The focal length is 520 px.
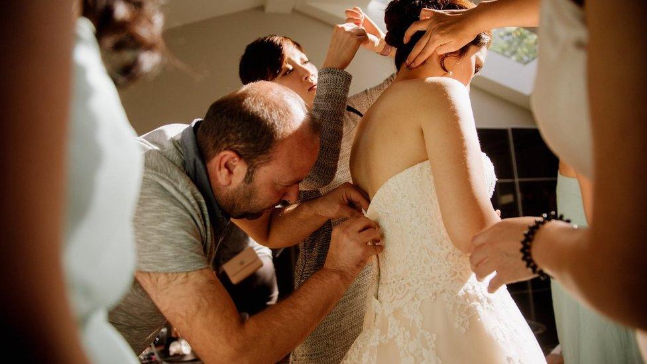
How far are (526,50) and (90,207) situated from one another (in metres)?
6.33

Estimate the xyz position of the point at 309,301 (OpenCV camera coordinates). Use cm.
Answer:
(-3, 28, 121)

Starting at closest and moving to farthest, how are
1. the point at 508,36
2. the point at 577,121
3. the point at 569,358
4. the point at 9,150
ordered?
the point at 9,150
the point at 577,121
the point at 569,358
the point at 508,36

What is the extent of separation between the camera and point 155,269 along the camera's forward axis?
1.06 meters

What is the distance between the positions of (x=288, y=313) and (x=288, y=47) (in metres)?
1.27

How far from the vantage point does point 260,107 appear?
1.27 metres

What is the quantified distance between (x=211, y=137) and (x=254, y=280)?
5.89 feet

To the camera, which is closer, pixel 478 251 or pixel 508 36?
pixel 478 251

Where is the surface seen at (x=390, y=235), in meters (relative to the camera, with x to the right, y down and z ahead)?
(0.16, 0.13, 1.24)

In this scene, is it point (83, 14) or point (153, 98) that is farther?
point (153, 98)

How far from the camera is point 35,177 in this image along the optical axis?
35cm

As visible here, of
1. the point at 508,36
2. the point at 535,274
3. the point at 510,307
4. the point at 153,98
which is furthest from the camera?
the point at 508,36

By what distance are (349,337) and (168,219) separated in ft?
2.77

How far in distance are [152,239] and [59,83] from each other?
745 mm

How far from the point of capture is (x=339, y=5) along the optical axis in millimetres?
5441

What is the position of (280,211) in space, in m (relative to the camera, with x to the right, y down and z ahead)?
(-0.14, 0.10, 1.73)

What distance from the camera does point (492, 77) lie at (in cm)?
593

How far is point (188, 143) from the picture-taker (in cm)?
130

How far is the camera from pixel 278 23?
5.51 meters

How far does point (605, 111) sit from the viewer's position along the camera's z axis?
0.47m

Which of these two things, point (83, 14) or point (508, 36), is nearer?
point (83, 14)

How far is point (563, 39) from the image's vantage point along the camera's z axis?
590mm

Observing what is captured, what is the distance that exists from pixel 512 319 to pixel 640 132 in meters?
0.74
